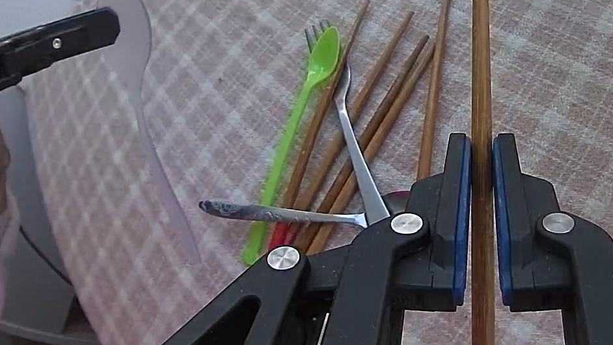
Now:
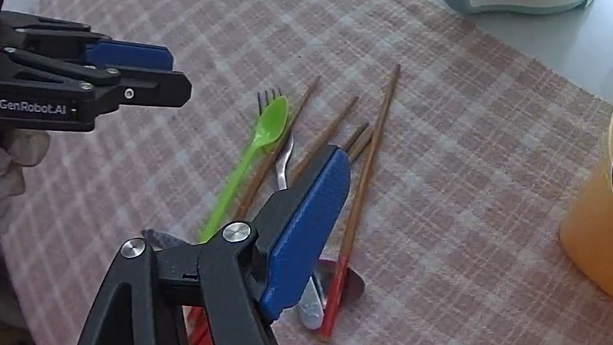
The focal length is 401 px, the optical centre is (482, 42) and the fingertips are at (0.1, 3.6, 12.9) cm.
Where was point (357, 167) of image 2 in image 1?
[424, 84]
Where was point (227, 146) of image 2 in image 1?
[280, 94]
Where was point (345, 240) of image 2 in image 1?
[421, 165]
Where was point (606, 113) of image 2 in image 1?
out of view
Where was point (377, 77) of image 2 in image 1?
out of view
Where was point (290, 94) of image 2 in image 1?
[340, 25]
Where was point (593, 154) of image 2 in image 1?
out of view
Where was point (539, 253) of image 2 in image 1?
out of view
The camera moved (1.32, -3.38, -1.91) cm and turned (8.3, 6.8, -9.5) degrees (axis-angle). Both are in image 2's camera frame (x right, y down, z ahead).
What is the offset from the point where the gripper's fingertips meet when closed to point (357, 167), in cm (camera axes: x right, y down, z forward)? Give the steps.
Match in image 1: (424, 84)
Lens distortion: too large to triangulate
Depth by eye ~ 26.4 cm
Right of the camera ~ -8.8 cm
Down from the camera ~ 8.8 cm
Offset = (right, down, depth) - fingertips = (-8.8, 8.8, 26.4) - (0.1, 3.6, 12.9) = (-8.9, 5.2, 13.5) cm
Between the fingers? no
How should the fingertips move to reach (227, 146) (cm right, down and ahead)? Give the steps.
Match in image 1: (280, 94)
Lens distortion: too large to triangulate
Depth by eye ~ 25.5 cm
Right of the camera ~ -19.6 cm
Down from the camera ~ 8.0 cm
Offset = (right, down, depth) - fingertips = (-19.6, 8.0, 25.5) - (0.1, 3.6, 12.9) = (-19.7, 4.4, 12.6) cm
Between the fingers? no
